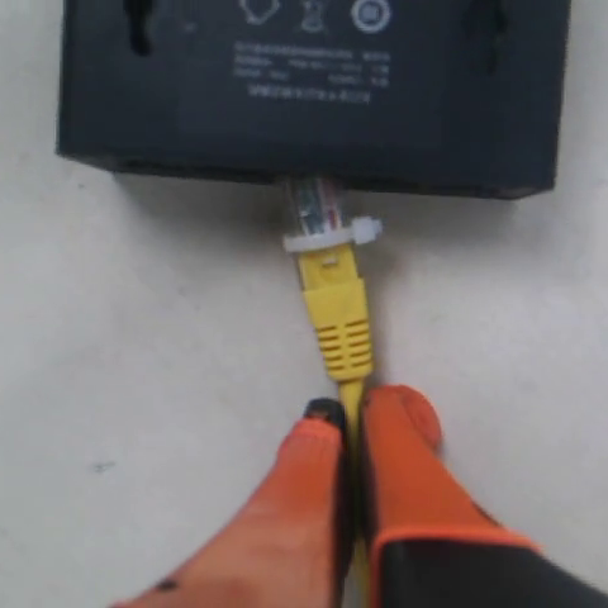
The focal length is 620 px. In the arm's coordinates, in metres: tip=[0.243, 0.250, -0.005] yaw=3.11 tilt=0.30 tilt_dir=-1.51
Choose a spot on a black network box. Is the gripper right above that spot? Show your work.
Black network box: pixel (405, 95)
Spot straight below the gripper: (354, 443)
Error right in the picture ≈ 0.007 m
Error up in the picture ≈ 0.064 m
Picture right, in the arm's axes = (cos(yaw), sin(yaw)) = (cos(3.11), sin(3.11)) = (-1.000, 0.032)
Picture up, in the arm's axes = (-sin(yaw), cos(yaw)) = (-0.032, -1.000)
Move = error right × picture right + error up × picture up = 0.007 × (-1.000, 0.032) + 0.064 × (-0.032, -1.000) = (-0.009, -0.064) m
Target = tip + move = (0.243, 0.250) + (-0.009, -0.064) = (0.234, 0.186) m
Distance to move = √((-0.009)² + (-0.064)²) = 0.065 m
Lined up (within 0.02 m)? 0.065 ≥ 0.02, so no
